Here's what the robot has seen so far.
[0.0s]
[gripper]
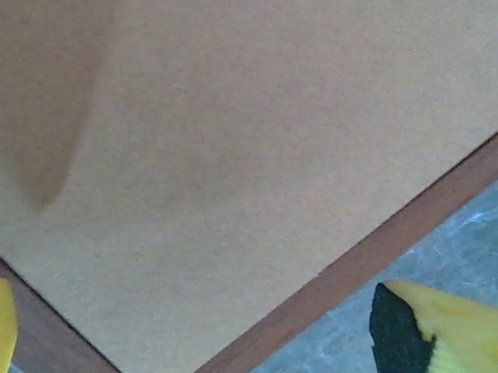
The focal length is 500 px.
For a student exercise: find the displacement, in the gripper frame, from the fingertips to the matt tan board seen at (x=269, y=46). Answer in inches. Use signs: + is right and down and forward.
0.7, -1.5, 1.8

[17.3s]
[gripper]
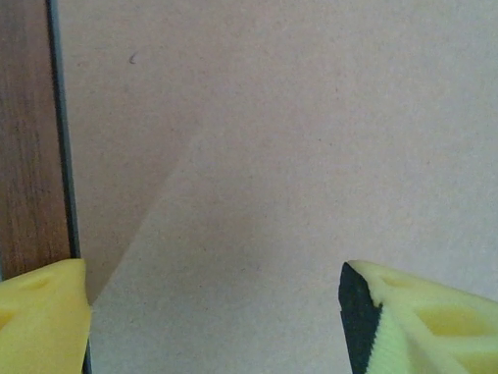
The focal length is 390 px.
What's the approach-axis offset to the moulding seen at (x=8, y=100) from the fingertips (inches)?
0.6

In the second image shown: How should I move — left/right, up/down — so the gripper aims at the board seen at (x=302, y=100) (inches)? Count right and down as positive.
1.0, -1.1

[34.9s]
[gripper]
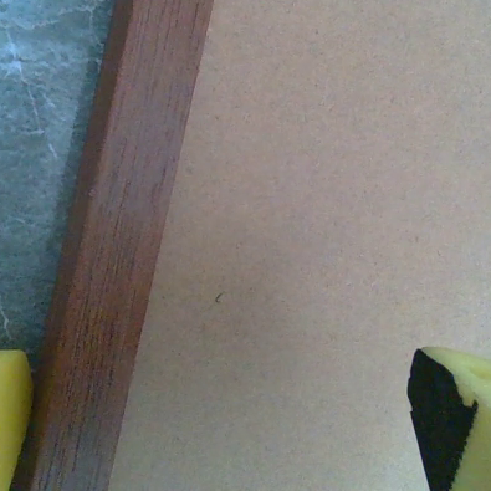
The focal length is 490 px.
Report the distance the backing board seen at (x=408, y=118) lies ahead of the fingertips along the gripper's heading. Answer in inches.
2.5

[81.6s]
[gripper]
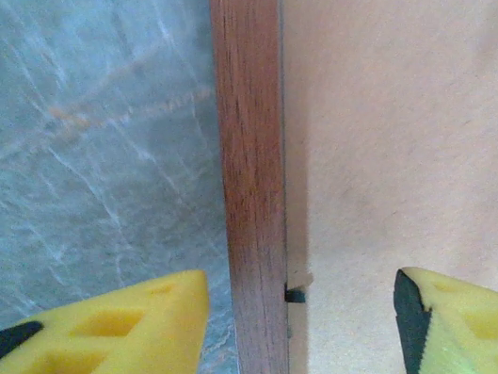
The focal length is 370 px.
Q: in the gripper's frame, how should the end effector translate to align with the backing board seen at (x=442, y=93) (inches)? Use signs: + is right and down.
1.6, -1.6

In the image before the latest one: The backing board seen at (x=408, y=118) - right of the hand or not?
Yes.

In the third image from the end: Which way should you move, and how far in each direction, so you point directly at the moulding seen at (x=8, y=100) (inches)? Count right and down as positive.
-2.0, -1.6

